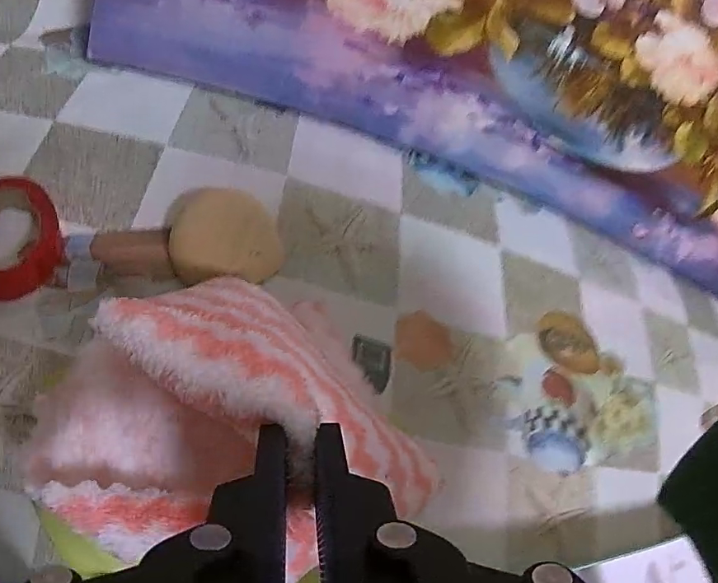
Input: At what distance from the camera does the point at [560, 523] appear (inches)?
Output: 9.0 in
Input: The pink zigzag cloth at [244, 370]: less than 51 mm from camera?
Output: No
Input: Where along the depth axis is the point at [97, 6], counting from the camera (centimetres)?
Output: 23.1 cm
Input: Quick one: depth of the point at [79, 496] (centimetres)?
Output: 11.1 cm
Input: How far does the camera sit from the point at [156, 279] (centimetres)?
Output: 21.0 cm
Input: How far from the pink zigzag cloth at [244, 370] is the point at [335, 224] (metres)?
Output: 0.148 m
